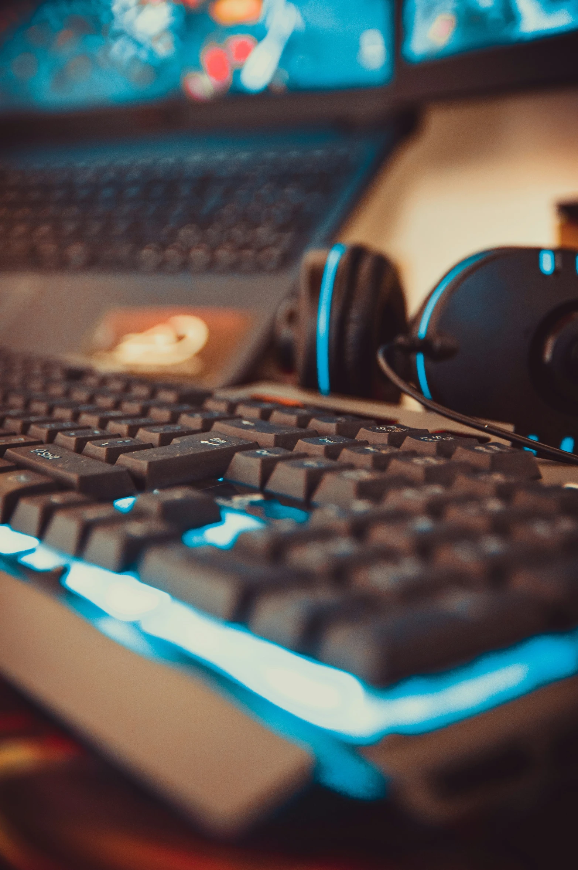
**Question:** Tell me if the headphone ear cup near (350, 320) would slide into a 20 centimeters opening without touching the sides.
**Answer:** yes

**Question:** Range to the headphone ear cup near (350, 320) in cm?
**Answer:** 62.5

